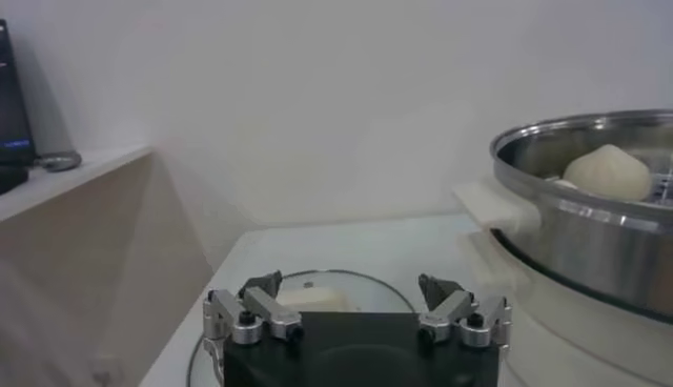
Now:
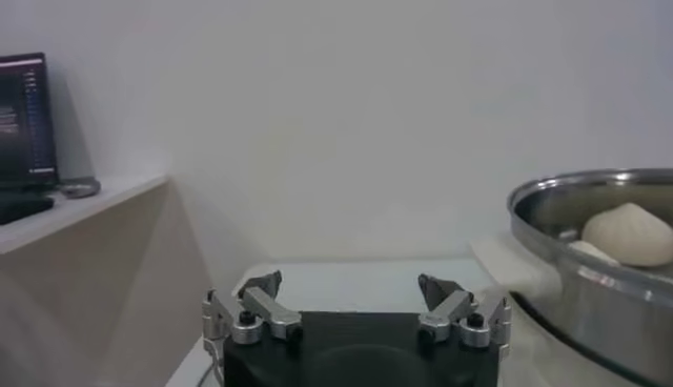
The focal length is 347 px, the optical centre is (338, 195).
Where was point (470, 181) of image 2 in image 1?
[456, 137]
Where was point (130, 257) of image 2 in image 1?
[119, 230]
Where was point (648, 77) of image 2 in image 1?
[631, 22]
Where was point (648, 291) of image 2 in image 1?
[623, 216]
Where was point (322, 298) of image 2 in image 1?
[313, 258]
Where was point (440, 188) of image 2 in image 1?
[426, 145]
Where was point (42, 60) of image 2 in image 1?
[4, 27]
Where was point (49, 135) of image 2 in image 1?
[20, 107]
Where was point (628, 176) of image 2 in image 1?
[607, 119]
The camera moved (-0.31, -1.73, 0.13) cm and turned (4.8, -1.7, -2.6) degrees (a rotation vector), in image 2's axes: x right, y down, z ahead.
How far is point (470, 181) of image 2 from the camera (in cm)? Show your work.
In image 1: (456, 137)
Lens distortion: small
Corrected for the turn = (456, 137) rotated by (-4.8, 1.7, 2.6) degrees = (468, 172)
Disparity in y = 172 - 181 = -9 px, too small to triangulate
Estimated depth ≈ 63.0 cm
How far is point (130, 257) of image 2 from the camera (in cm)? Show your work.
In image 1: (119, 230)
Lens distortion: small
Corrected for the turn = (119, 230) rotated by (-4.8, 1.7, 2.6) degrees = (129, 249)
Disparity in y = 249 - 257 = -8 px, too small to triangulate
Estimated depth ≈ 77.7 cm
